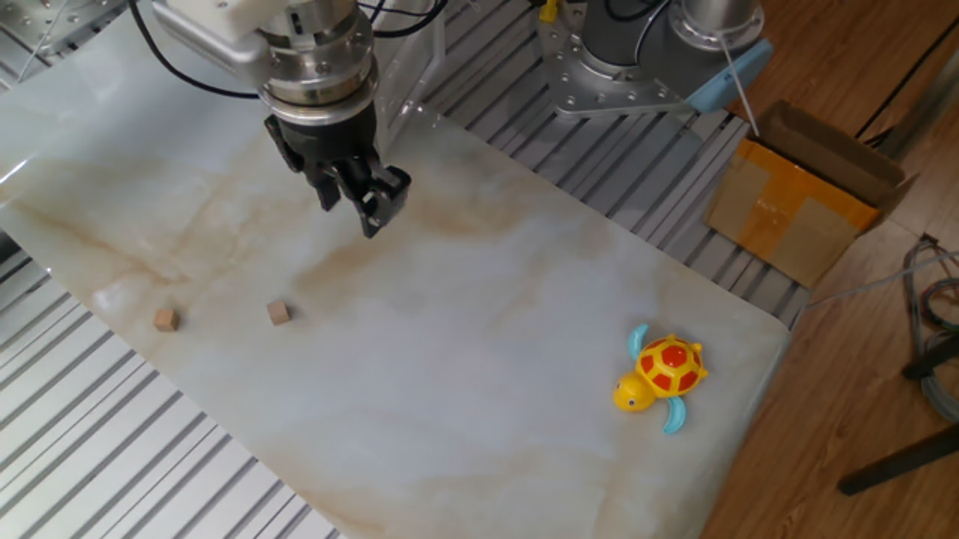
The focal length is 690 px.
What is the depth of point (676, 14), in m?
0.85
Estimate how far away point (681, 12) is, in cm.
83.6
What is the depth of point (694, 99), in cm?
89.4
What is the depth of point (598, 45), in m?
0.98
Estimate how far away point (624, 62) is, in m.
0.98
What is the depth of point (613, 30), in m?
0.94
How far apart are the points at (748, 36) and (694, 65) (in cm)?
6.8
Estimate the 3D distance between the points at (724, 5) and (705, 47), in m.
0.06
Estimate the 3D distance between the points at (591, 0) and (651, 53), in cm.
12.0
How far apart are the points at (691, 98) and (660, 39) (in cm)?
8.5
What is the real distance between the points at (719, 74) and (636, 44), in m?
0.13
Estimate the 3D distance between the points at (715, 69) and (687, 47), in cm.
4.6
